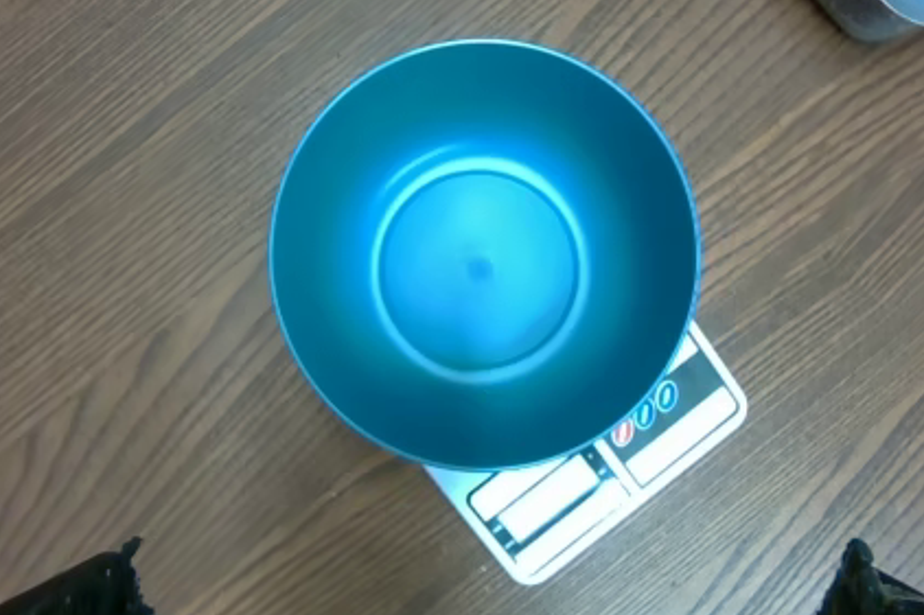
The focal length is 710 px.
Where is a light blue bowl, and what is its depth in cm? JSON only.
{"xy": [482, 252], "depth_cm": 34.0}
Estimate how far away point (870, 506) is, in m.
0.390
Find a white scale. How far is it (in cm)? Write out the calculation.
Location: (541, 508)
Opposite edges: (474, 531), (739, 386)
Span in pixels = √((739 − 474)² + (531 − 386)²) = 302 px
Real span ≈ 15.6 cm
Depth = focal length × real span ÷ span in pixels = 710 × 15.6 ÷ 302 = 36.7 cm
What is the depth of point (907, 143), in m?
0.391
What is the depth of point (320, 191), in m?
0.290
